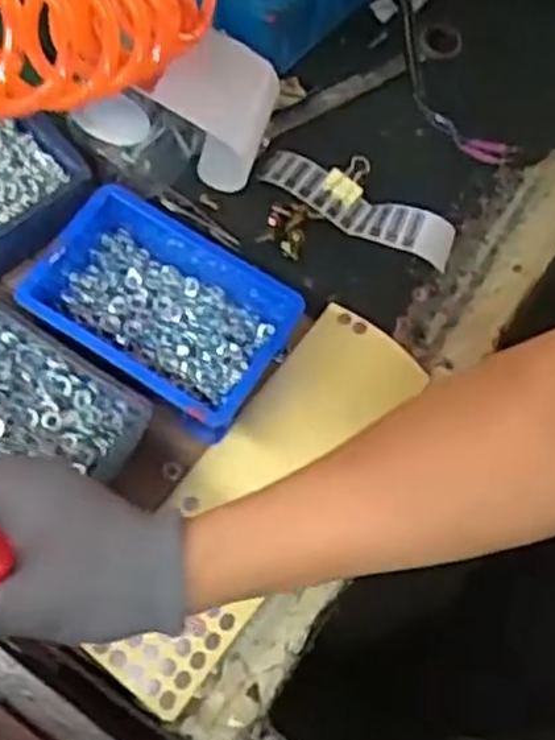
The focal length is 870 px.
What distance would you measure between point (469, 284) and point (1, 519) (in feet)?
1.197

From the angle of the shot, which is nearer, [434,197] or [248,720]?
[248,720]

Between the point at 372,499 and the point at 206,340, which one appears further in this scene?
the point at 206,340

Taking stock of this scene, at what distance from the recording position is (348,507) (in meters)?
0.369

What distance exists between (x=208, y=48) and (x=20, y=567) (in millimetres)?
370

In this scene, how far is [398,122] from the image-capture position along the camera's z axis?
0.647 m

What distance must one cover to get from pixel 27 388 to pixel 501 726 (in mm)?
753

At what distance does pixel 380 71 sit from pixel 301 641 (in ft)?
1.363

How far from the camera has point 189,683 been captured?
48.3cm

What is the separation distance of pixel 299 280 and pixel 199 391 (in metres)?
0.112

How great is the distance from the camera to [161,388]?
0.492 meters

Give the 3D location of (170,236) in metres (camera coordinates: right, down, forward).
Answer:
(-0.066, -0.082, 0.537)

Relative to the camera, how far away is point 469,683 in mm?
998

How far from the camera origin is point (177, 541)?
382 mm

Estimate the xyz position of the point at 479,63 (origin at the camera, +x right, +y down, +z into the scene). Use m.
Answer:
(0.157, -0.238, 0.677)

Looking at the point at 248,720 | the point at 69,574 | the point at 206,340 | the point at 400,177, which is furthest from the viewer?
the point at 400,177

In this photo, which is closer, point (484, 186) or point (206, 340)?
point (206, 340)

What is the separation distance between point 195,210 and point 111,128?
0.269 feet

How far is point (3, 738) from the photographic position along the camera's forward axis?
48.5 centimetres

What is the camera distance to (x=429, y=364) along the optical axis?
57.4 centimetres

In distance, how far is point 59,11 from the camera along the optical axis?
1.253 feet

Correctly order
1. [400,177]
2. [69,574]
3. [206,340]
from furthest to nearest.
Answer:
[400,177] > [206,340] > [69,574]

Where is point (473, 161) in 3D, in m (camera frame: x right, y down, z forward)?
(0.143, -0.152, 0.633)
